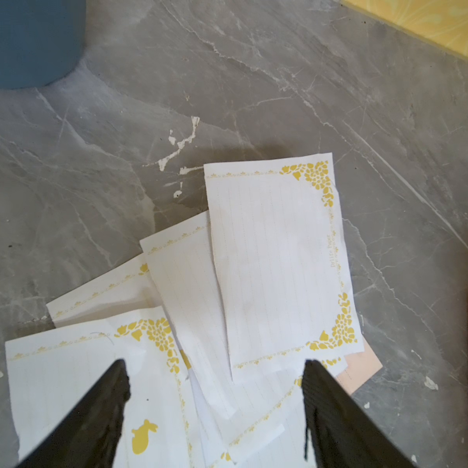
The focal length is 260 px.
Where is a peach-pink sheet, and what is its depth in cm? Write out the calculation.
Location: (363, 371)
Edges: (347, 356), (368, 379)
Size in the image = √((368 - 347)² + (379 - 356)²) = 31 px
Real size ≈ 2.2 cm
Depth = focal length · real size / size in the image = 260 · 2.2 / 31 = 18.5 cm
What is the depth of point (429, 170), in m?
0.296
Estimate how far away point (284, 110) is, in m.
0.261
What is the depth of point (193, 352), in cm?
17.4
